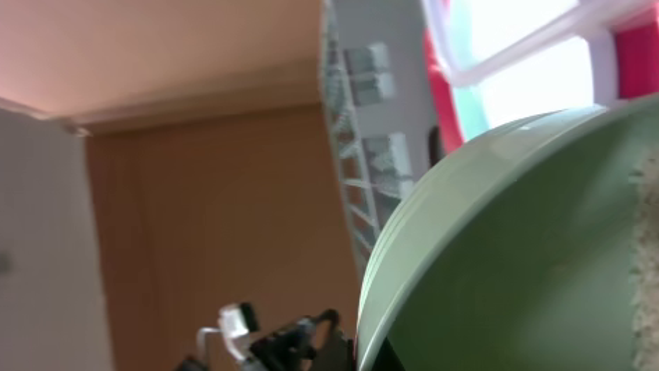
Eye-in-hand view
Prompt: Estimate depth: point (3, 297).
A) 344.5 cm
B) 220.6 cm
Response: B

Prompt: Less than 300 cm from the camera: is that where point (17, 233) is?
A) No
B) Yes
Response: B

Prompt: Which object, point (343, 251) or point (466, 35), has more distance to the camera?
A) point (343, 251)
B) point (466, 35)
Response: A

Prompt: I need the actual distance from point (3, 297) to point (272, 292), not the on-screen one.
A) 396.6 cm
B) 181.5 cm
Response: B

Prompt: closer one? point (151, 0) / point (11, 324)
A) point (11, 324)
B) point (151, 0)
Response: B

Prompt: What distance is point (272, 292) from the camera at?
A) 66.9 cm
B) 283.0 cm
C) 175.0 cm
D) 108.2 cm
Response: D

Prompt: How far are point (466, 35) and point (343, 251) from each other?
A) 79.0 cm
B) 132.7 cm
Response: A

